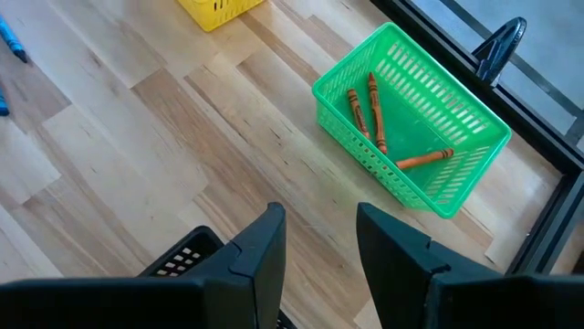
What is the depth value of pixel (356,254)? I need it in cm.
Depth: 26.6 centimetres.
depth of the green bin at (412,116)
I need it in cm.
About 31.3 centimetres from the camera.
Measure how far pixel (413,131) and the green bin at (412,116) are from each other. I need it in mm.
Roughly 17 millimetres.
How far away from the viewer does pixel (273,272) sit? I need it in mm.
It's about 75 millimetres away.
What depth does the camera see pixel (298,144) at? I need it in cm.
Estimated at 28.6 centimetres.
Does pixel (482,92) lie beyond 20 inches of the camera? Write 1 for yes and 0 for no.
0
